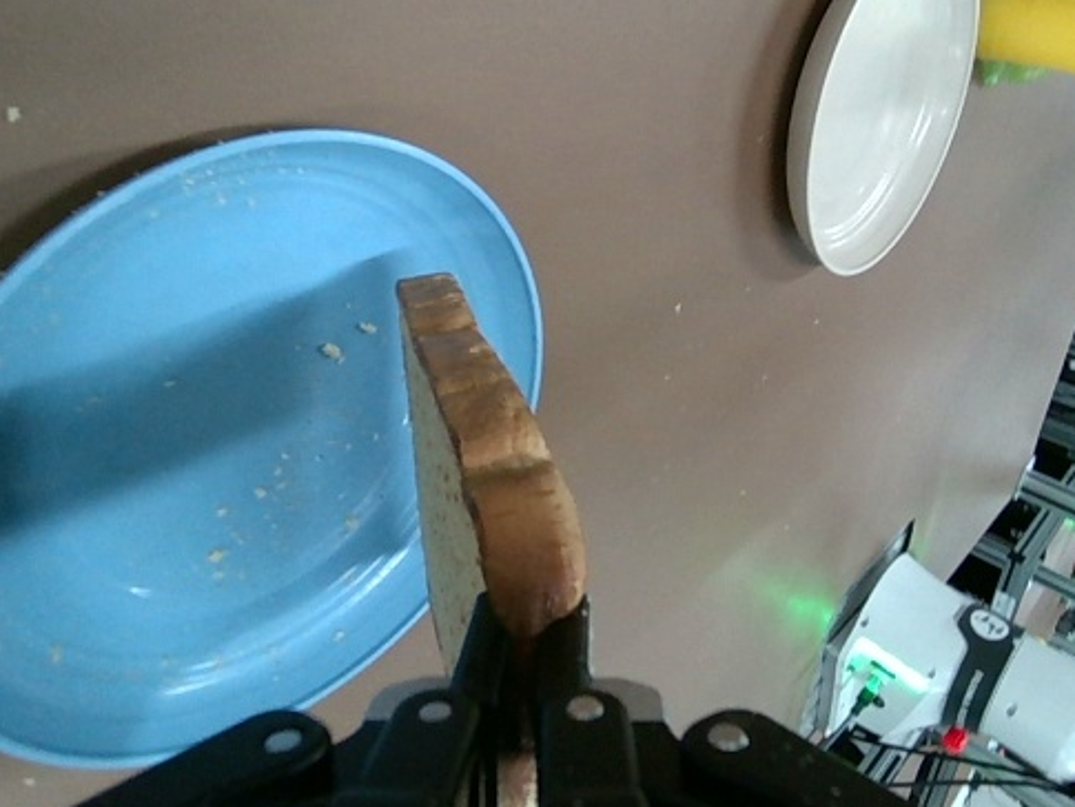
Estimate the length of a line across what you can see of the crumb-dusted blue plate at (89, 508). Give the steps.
Physical size ≈ 19.5 cm
Edges: (31, 759), (370, 135)
Size in pixels = sqrt((370 - 31)^2 + (759 - 135)^2) = 710 px
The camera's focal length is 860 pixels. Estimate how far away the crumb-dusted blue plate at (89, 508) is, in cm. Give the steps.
Distance from the camera = focal length * physical size / size in pixels = 860 * 19.5 / 710 = 23.6 cm
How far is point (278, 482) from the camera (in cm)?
28.4
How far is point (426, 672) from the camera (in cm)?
39.1
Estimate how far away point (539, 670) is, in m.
0.133
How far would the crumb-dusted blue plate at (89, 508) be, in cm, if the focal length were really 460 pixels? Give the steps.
Distance from the camera = focal length * physical size / size in pixels = 460 * 19.5 / 710 = 12.6 cm
